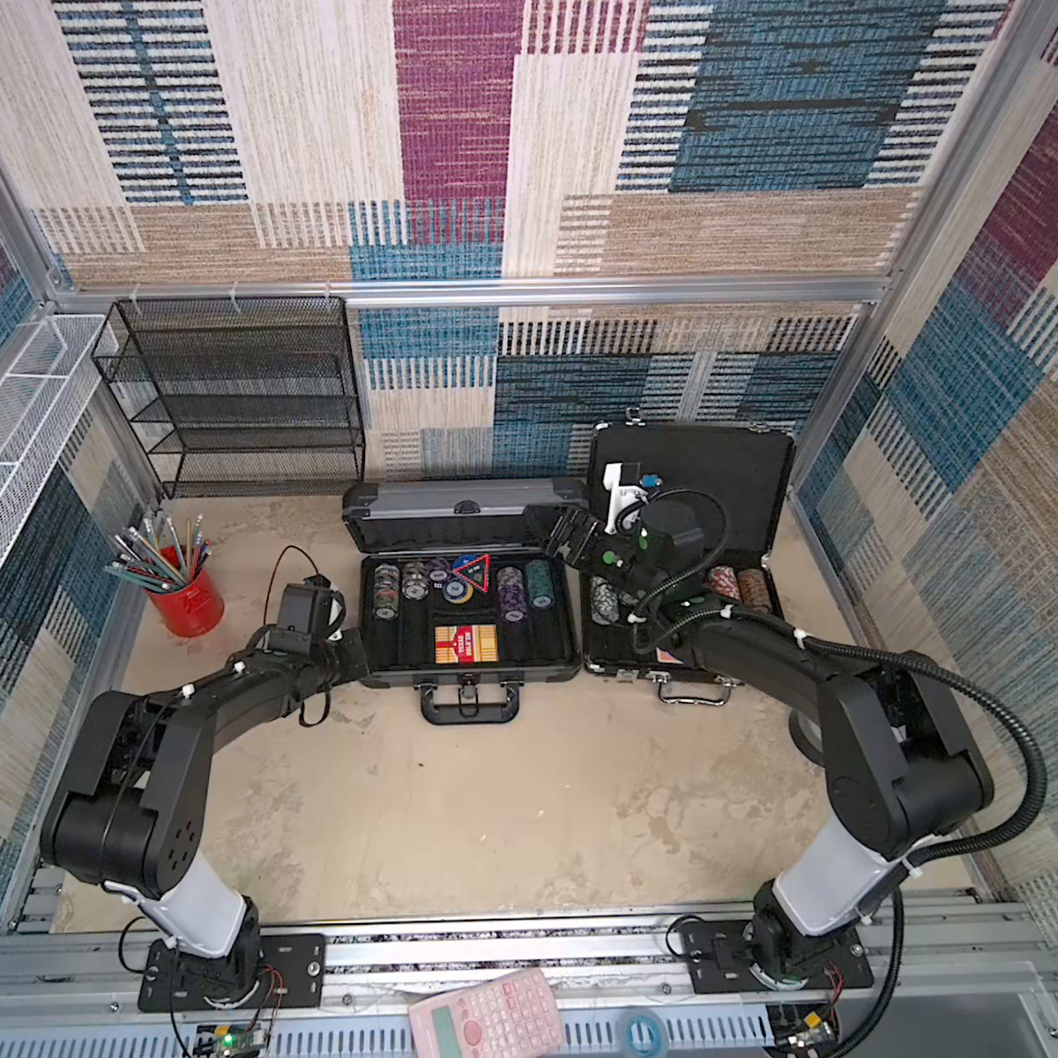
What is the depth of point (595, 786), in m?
0.881
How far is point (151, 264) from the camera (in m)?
0.929
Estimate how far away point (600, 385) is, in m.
1.124
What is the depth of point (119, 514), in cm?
116.7
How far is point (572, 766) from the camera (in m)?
0.902
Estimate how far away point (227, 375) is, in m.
1.089
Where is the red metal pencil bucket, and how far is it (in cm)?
(195, 608), 97.9 cm
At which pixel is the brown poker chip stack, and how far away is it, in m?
(756, 601), 1.013 m
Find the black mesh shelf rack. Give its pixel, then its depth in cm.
(227, 397), 112.1 cm
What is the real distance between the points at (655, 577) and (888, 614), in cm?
52.8
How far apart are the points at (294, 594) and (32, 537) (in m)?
0.423
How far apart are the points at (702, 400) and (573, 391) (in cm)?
22.5
